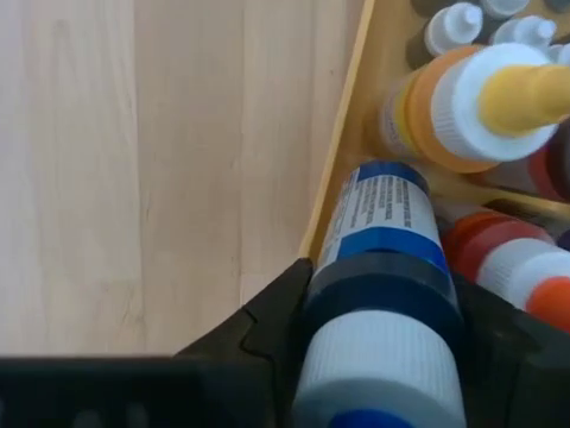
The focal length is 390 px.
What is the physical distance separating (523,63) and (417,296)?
6.2 centimetres

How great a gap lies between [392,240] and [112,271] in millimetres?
156

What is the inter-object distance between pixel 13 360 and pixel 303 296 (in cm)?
5.2

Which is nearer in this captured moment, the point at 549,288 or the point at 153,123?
the point at 549,288

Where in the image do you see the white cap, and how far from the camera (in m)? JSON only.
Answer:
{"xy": [378, 362], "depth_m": 0.056}

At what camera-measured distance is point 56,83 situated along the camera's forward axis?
17.8cm

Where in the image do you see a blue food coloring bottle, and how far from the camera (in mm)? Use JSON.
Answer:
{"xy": [375, 232], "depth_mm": 80}

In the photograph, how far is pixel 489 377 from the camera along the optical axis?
61 millimetres

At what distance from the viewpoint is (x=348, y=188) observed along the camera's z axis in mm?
118

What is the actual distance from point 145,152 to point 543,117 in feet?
0.52

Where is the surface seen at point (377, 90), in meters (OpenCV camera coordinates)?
(0.041, -0.055, 0.170)

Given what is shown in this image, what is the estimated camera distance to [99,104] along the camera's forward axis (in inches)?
7.04

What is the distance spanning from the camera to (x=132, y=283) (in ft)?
0.63

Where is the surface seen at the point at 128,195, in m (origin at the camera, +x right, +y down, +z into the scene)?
(-0.072, -0.009, 0.185)

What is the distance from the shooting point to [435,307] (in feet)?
0.21

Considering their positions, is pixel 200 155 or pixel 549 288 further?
pixel 200 155

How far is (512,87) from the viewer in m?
0.08

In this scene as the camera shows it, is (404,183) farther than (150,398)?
Yes

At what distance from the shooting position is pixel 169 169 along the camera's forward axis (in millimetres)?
183
